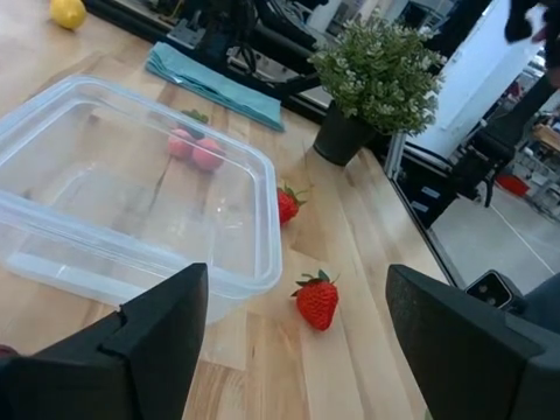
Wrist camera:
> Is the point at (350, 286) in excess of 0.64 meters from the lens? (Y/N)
N
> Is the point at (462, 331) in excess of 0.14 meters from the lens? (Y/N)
N
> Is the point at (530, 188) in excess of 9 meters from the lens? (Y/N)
N
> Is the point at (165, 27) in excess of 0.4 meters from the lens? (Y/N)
Y
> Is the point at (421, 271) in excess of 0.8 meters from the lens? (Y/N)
N
